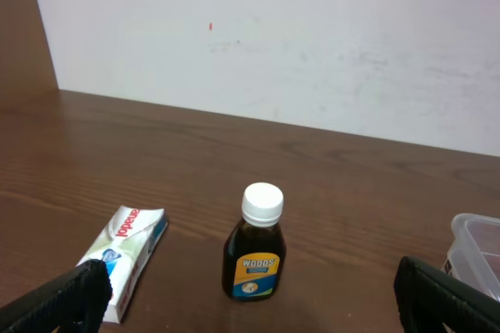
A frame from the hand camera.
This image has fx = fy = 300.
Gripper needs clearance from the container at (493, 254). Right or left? left
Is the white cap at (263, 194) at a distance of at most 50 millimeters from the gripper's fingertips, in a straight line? nope
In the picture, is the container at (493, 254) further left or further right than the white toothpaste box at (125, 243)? right
